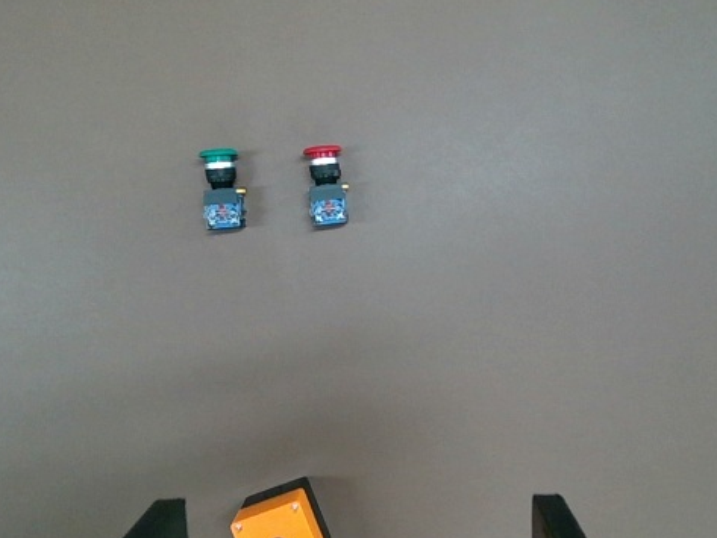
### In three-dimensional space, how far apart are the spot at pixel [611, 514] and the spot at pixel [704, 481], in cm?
10.7cm.

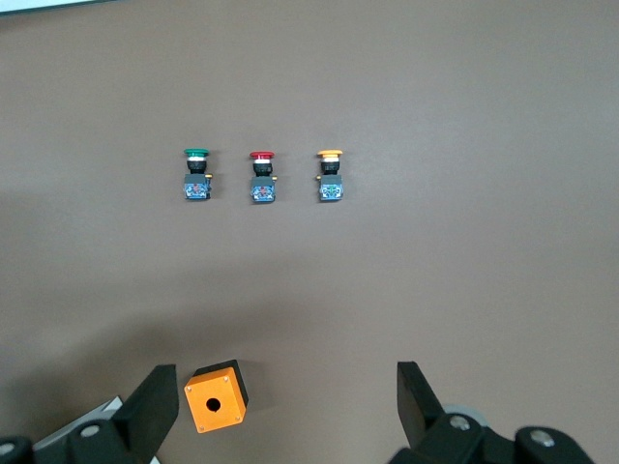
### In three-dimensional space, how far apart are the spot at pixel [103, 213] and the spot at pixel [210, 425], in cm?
38.5cm.

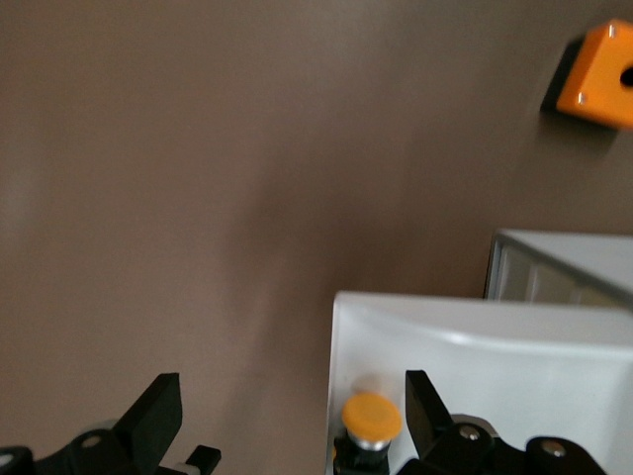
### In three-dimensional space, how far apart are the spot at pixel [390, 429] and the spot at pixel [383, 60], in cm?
35.5cm.

